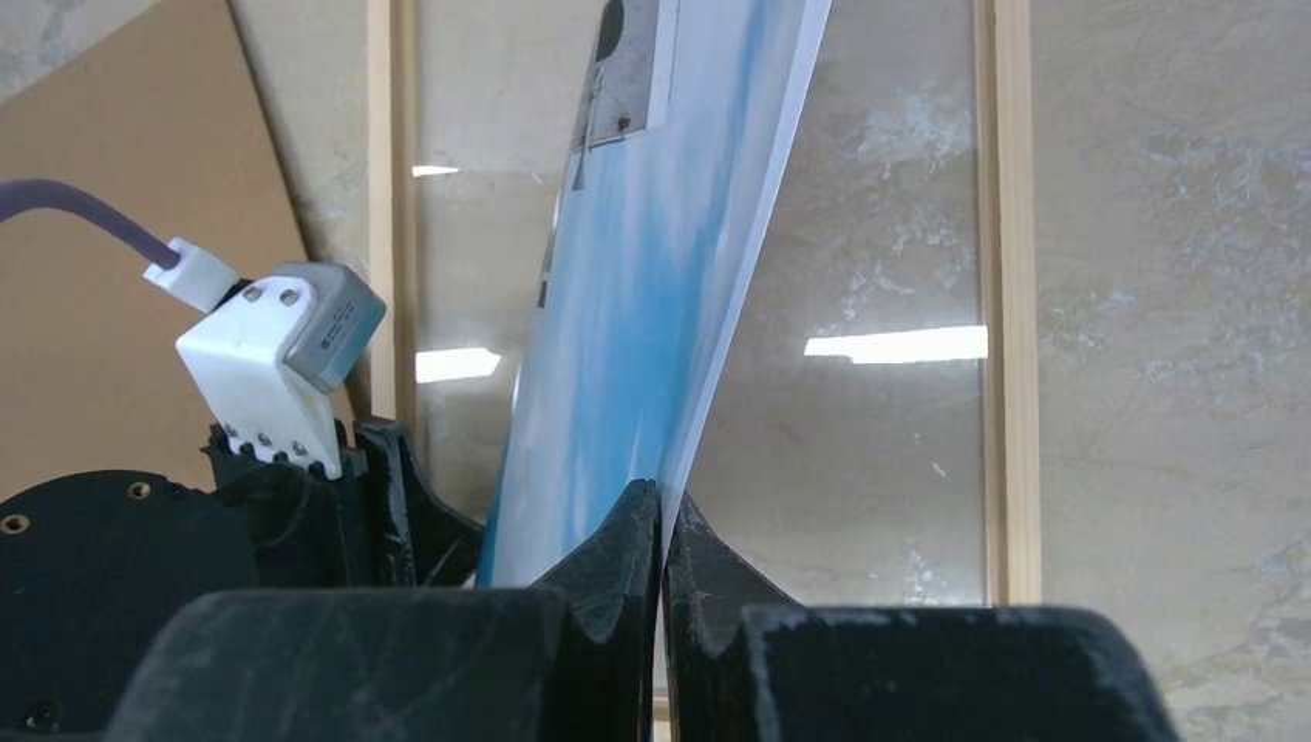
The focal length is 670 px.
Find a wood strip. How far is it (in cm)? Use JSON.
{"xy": [1004, 54], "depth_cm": 32.1}
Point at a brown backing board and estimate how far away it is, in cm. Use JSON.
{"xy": [138, 124], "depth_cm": 41.5}
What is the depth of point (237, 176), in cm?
40.0
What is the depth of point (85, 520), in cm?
15.5
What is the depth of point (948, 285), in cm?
32.7
